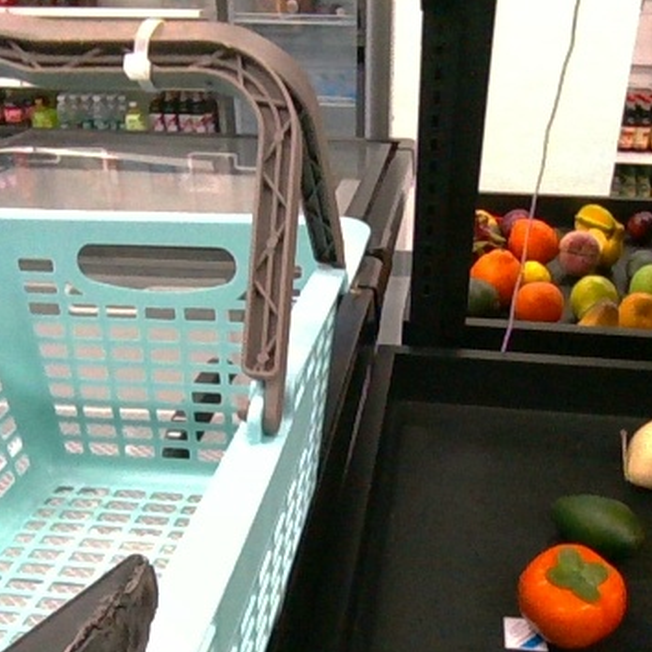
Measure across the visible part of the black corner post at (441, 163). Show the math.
Physical size ~ 7.2 cm
Edges: (418, 162), (479, 165)
Apparent size = sqrt((479 - 418)**2 + (165 - 162)**2) = 61 px
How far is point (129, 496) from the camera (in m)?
0.509
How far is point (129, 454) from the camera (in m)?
0.528
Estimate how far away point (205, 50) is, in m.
0.242
